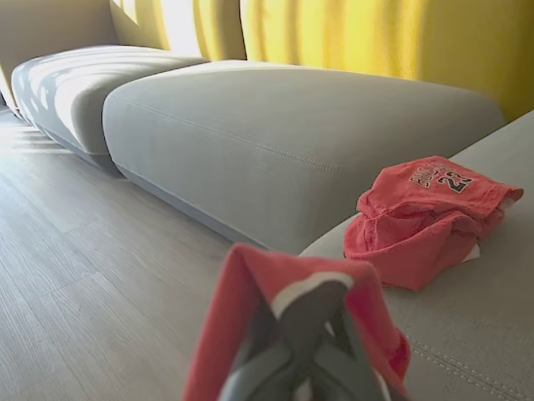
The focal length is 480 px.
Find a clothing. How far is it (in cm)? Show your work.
Position in the image: (432, 207)
Opposite edges: (375, 180), (477, 255)
Size in the image = sqrt((477 - 375)^2 + (255 - 180)^2) = 127 px
Real size: about 13.4 cm
Depth = focal length * real size / size in the image = 480 * 13.4 / 127 = 50.6 cm
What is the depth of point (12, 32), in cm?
237.2
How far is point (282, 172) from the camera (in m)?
0.917
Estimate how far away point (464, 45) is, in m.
1.149
